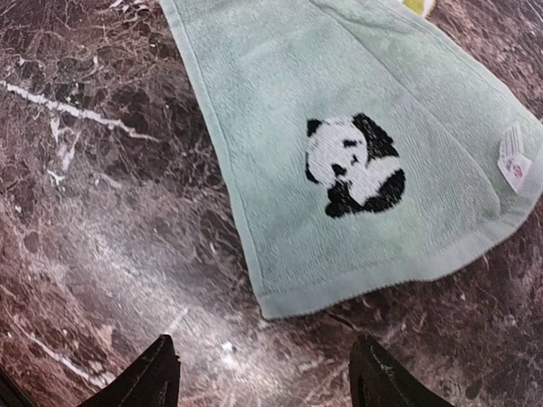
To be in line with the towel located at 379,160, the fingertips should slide 6 cm right.
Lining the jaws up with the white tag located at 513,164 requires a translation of 16 cm right and 5 cm up.
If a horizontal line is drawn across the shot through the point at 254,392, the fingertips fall above it.
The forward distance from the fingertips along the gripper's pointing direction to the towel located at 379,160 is 8 cm.
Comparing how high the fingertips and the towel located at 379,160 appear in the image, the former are lower.
